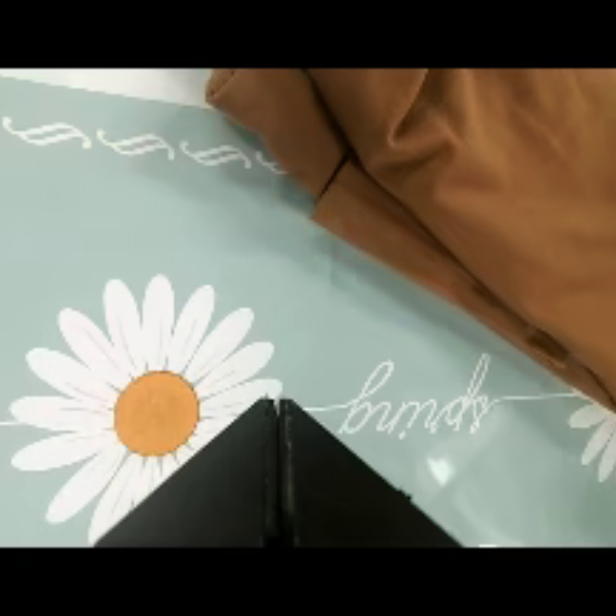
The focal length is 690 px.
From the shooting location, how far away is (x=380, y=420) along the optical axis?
1.152ft

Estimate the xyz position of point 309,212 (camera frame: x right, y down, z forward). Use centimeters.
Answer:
(0.1, -4.4, 31.9)

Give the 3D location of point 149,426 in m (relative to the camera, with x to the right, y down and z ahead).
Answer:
(-0.068, 0.051, 0.293)

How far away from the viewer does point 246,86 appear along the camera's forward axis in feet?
0.898

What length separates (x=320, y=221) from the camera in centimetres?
31.8

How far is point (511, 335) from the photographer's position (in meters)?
0.371

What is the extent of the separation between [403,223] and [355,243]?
0.089ft

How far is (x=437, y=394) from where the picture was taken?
0.366 meters

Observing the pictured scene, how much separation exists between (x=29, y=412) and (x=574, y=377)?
292mm

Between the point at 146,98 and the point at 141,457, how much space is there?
15.1 centimetres

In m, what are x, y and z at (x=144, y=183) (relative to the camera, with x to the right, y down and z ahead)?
(-0.067, -0.051, 0.281)

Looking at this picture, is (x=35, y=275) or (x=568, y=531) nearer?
(x=35, y=275)

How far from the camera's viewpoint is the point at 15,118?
25.6 centimetres

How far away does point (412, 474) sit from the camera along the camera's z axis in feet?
1.197

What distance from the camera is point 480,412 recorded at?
1.253ft

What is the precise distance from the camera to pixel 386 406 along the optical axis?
352 millimetres

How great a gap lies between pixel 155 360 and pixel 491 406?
0.641 ft

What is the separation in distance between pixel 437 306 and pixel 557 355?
0.254ft

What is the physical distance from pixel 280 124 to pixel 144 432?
14.4cm

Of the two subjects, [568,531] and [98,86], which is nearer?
[98,86]

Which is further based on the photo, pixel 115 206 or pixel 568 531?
pixel 568 531
